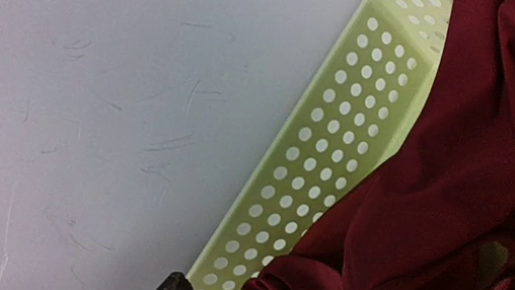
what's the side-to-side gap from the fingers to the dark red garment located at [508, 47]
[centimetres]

7.2 cm right.

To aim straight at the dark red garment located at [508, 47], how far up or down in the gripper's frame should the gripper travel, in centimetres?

About 6.6 cm up.

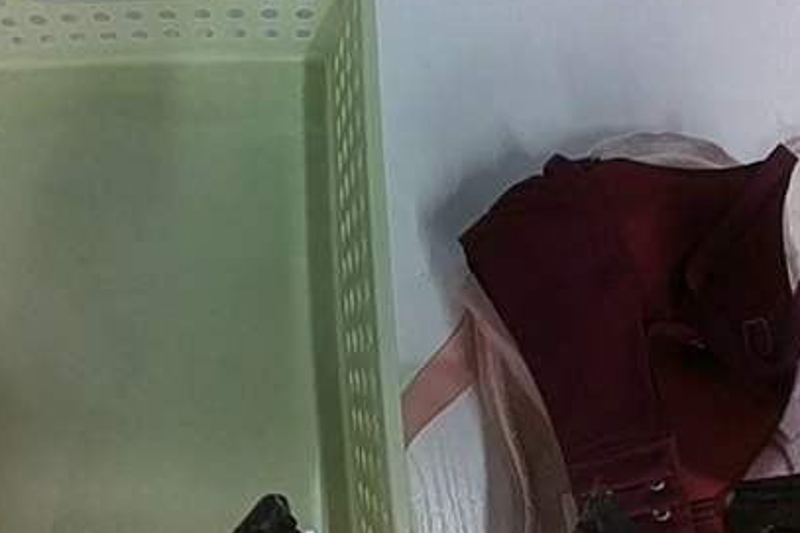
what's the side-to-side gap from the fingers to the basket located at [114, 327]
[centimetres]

13.6 cm left.

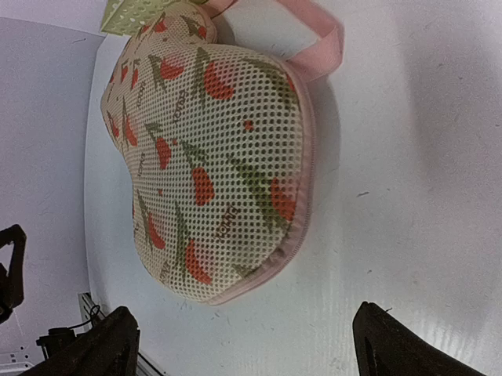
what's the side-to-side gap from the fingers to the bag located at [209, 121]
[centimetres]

2.0 cm left.

